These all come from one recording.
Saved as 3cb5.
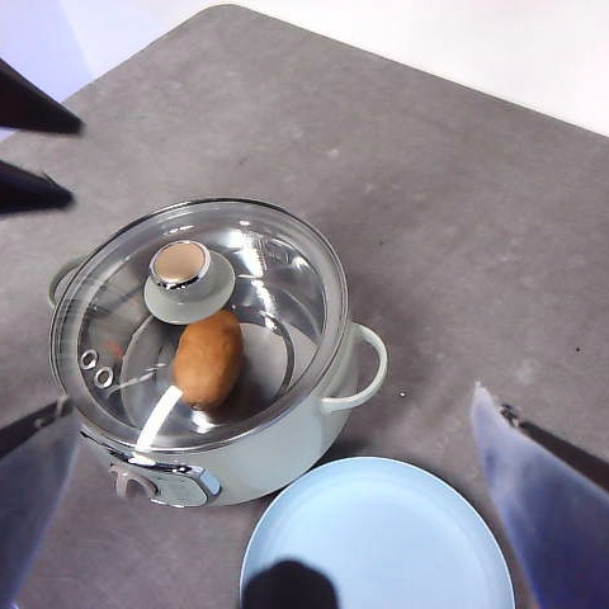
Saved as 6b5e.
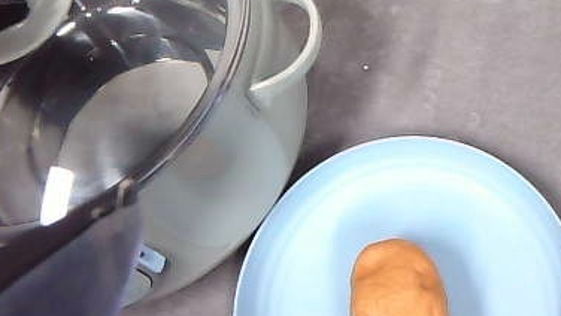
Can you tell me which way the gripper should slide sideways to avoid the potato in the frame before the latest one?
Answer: Right.
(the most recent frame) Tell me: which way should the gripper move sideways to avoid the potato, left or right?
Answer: Left.
